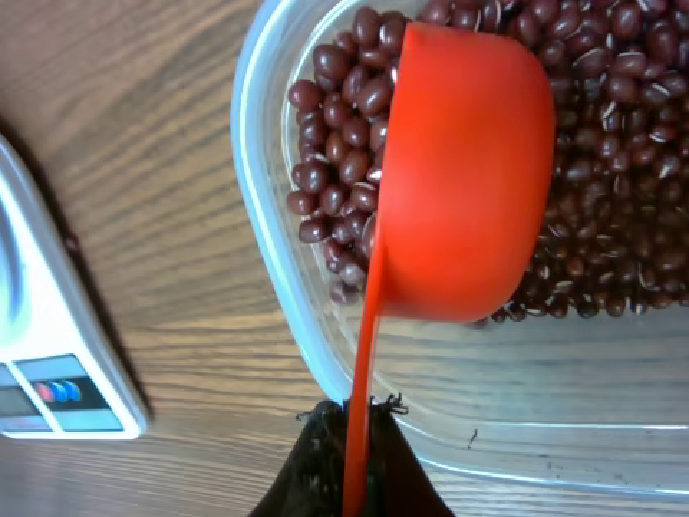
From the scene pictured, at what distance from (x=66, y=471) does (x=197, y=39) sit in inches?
13.08

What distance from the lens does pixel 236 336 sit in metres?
0.228

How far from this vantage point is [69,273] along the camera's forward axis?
0.820 feet

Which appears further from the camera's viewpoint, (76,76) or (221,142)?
(76,76)

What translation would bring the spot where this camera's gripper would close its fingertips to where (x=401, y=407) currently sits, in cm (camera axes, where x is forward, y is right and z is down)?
(10.3, 2.1, 2.9)

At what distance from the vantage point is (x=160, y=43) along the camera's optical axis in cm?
19.2

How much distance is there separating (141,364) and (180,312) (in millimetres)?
54

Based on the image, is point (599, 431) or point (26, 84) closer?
point (599, 431)

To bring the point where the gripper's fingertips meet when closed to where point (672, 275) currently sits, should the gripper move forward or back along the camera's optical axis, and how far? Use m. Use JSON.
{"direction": "forward", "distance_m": 0.025}

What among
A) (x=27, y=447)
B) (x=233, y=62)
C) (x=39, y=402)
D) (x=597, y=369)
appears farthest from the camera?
(x=27, y=447)

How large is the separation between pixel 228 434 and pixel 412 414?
0.112m

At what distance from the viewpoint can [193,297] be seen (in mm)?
232

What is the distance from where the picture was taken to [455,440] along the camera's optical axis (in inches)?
7.56

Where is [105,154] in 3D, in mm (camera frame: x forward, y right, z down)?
(226, -114, -50)

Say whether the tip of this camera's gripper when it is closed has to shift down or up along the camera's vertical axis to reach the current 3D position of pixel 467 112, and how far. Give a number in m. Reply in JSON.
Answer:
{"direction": "up", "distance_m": 0.064}

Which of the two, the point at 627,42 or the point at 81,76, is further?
the point at 81,76

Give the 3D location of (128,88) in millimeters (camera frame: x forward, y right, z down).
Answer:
(207, -94, -75)

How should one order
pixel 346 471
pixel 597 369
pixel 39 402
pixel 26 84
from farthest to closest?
pixel 39 402
pixel 26 84
pixel 597 369
pixel 346 471

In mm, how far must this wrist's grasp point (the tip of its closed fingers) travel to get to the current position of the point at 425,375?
98

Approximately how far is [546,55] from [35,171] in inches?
10.08

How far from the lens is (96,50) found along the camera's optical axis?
0.207m

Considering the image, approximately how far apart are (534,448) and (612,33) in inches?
5.74

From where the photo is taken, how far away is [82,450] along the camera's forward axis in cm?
33.1

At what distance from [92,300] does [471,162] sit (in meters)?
0.246

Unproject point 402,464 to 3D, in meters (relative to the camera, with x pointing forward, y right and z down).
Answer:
(0.067, 0.009, 0.030)

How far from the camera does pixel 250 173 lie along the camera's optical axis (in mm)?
102

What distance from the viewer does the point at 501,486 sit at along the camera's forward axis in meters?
0.190
